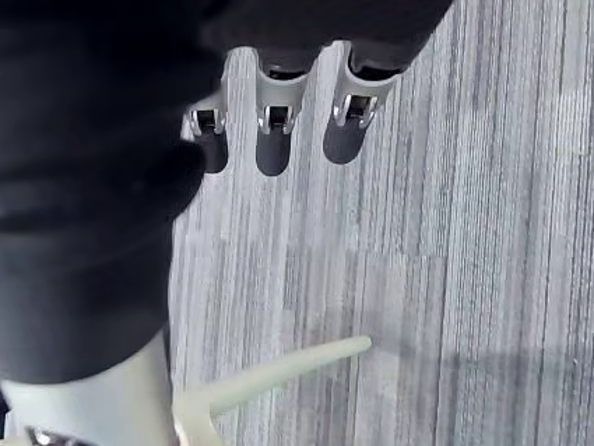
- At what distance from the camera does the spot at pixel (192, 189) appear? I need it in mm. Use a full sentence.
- The distance from the camera to the spot at pixel (192, 189) is 67 mm.
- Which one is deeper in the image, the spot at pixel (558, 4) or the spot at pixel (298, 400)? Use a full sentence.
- Between the spot at pixel (298, 400) and the spot at pixel (558, 4), the object deeper in the scene is the spot at pixel (298, 400).
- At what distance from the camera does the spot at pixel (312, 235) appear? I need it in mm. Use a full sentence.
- From the lens, the spot at pixel (312, 235) is about 871 mm away.
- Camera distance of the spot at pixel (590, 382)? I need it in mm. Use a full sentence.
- From the viewpoint of this photo, the spot at pixel (590, 382) is 553 mm away.
